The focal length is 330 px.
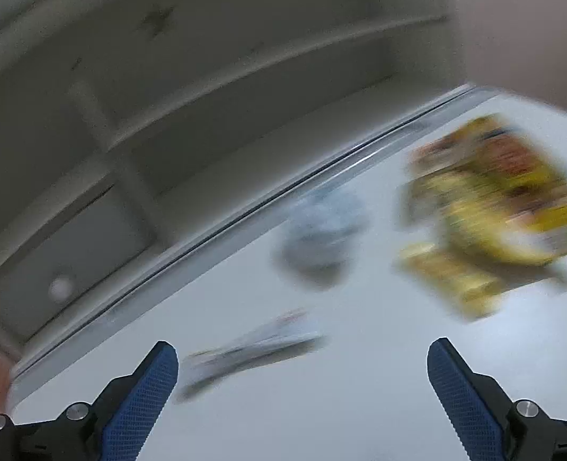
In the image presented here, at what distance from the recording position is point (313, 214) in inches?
9.53

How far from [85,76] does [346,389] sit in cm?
42.3

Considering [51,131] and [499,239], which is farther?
[51,131]

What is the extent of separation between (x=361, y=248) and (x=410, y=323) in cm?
7.7

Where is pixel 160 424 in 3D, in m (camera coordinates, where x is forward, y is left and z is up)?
(0.179, 0.085, -0.128)

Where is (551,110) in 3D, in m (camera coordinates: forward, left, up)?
(0.311, -0.362, 0.175)

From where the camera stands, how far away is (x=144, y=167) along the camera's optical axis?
16.04 inches

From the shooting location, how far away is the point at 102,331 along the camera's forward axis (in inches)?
10.45

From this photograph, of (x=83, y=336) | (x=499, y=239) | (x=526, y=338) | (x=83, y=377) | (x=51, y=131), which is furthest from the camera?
(x=51, y=131)

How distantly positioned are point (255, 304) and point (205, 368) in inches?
2.35

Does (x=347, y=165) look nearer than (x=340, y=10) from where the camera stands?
Yes

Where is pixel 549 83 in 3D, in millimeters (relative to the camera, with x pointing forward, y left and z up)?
(937, -1118, 664)

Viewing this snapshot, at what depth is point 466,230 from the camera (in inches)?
7.86

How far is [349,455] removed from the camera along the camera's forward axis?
135 millimetres

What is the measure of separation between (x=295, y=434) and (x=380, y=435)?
4.6cm

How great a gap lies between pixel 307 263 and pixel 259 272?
0.041m

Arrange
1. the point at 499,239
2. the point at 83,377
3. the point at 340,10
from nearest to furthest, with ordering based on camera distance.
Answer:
1. the point at 499,239
2. the point at 83,377
3. the point at 340,10

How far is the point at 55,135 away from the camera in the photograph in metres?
0.323

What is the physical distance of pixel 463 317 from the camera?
171 mm

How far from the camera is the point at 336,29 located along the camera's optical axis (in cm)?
39.7

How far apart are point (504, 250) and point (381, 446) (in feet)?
0.448

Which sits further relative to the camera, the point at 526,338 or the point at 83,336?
the point at 83,336

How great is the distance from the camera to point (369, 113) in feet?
1.393
